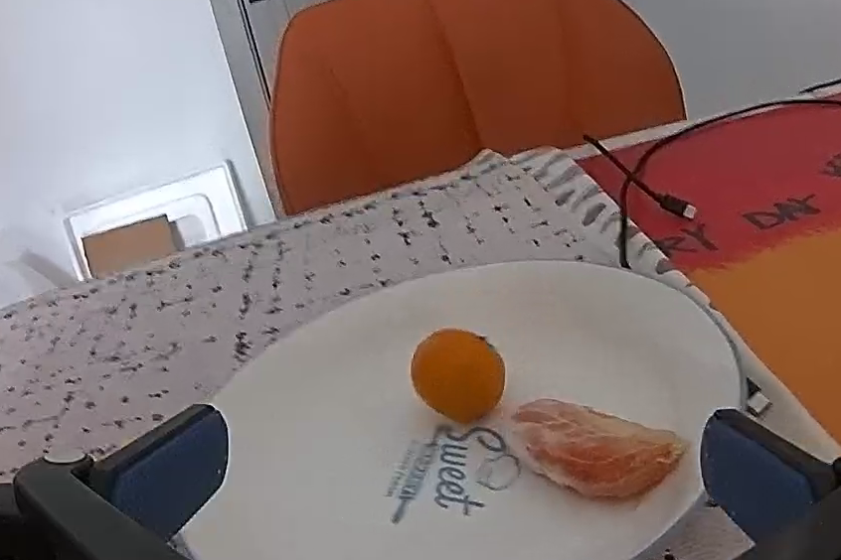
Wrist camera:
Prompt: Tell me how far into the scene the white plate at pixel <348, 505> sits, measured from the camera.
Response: 25.9 centimeters

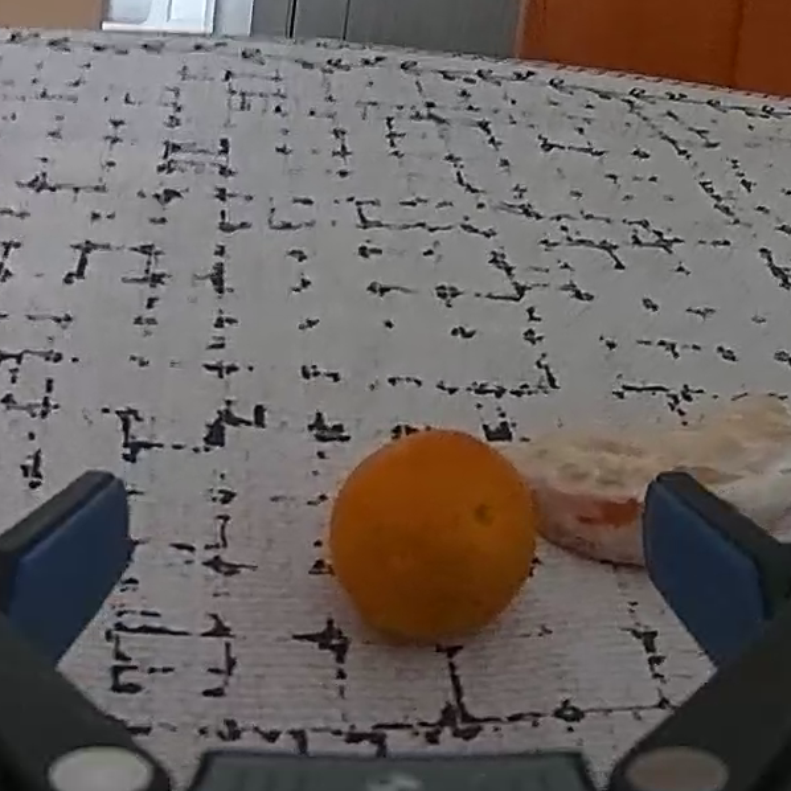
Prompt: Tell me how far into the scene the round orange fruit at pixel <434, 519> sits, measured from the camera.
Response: 17.7 centimeters

